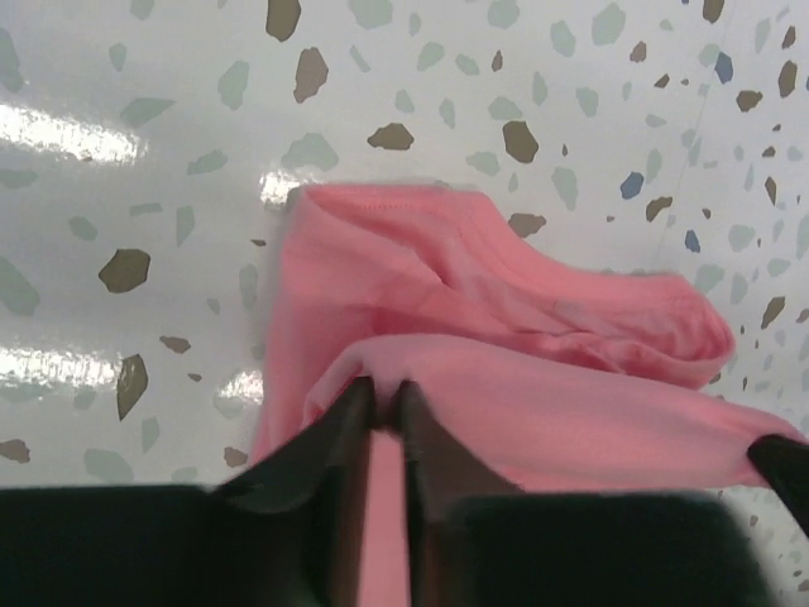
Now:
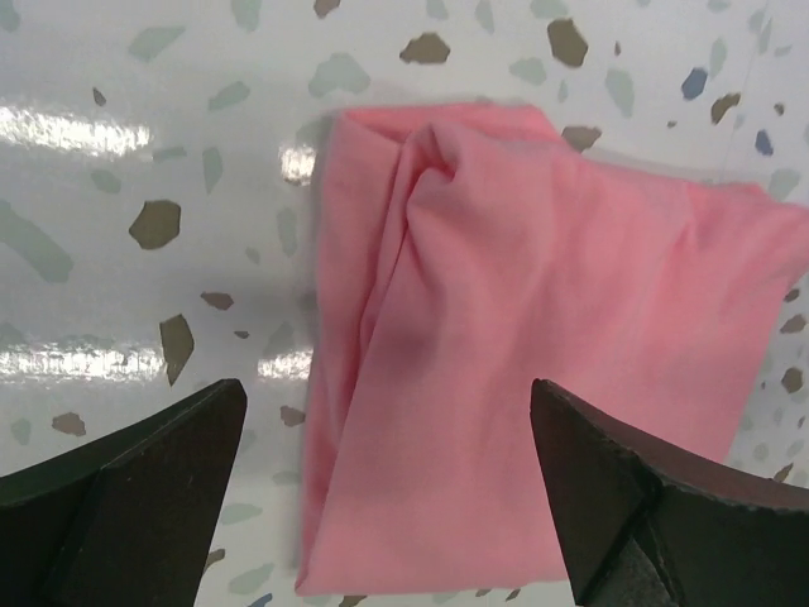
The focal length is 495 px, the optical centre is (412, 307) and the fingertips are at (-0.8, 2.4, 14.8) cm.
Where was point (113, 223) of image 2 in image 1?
[84, 266]
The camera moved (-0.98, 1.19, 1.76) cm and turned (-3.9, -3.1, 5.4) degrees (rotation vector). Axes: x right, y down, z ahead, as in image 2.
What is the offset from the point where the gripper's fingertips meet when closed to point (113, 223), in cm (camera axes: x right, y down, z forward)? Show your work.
Same point in image 1: (84, 266)
Lens distortion: small
With the camera's turn undone = (84, 266) rotated by (3.9, 3.1, -5.4) degrees = (116, 263)
Shift in y = 263 − 223 = 40 px
Pixels from centre = 263 − 307 = -44 px
Depth = (focal length × move down − pixels from centre × move ahead) ÷ shift = (495 × 1.19 − (-44) × 1.76) ÷ 40 = (589.05 − (-77.44)) ÷ 40 = 666.49 ÷ 40 = 16.7 cm
Right of the camera ≈ -10.3 cm
Down from the camera ≈ -2.9 cm
Offset = (right, down, depth) − fingertips = (-10.3, -2.9, 16.7) − (-0.8, 2.4, 14.8) = (-9.5, -5.3, 1.9) cm
If I closed now, would that point be between the fingertips? no
